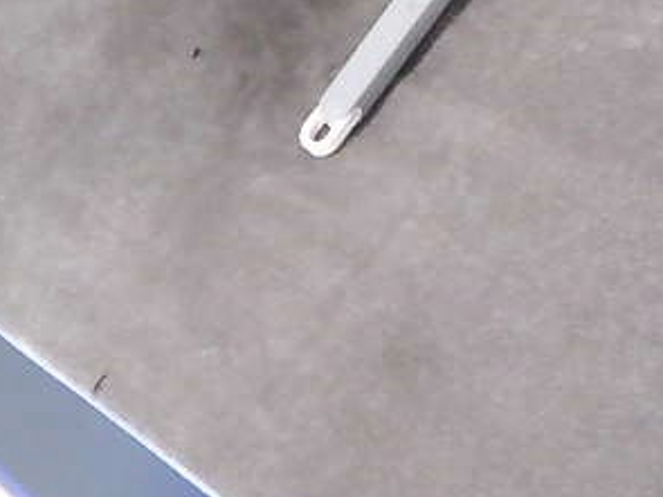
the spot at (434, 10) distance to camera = 408 mm
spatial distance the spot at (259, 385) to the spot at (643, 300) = 141 mm
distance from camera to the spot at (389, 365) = 364 mm
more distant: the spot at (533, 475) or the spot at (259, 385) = the spot at (259, 385)
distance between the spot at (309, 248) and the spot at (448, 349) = 73 mm
